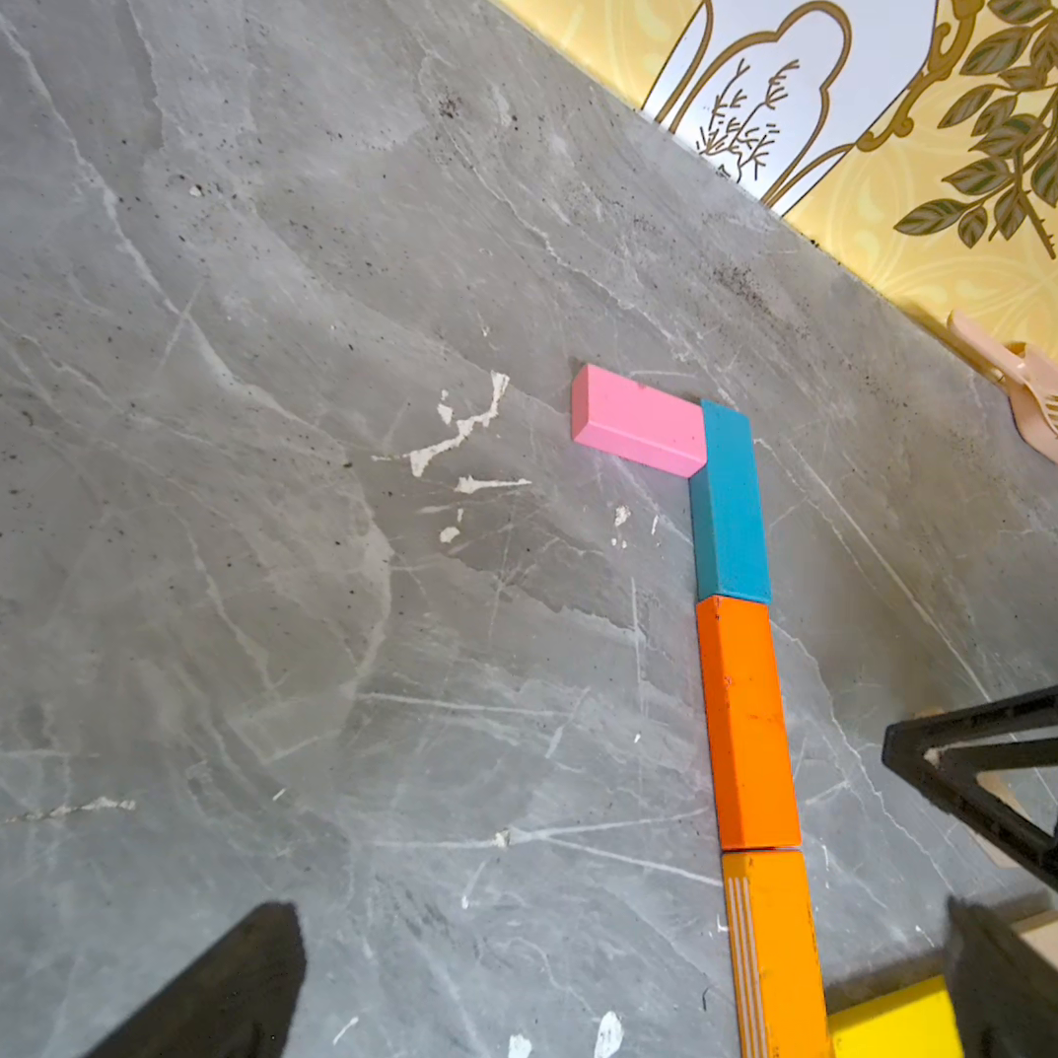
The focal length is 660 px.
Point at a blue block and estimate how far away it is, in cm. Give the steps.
Position in the image: (727, 501)
Edges: (719, 406), (734, 598)
Size in pixels = √((734 − 719)² + (598 − 406)²) = 193 px
True size ≈ 8.8 cm
Depth = focal length × true size / size in pixels = 660 × 8.8 / 193 = 30.1 cm
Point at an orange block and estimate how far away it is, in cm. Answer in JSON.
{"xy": [753, 785], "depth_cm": 24.4}
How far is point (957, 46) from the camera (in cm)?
37.7
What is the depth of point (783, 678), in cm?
28.9
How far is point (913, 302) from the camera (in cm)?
51.4
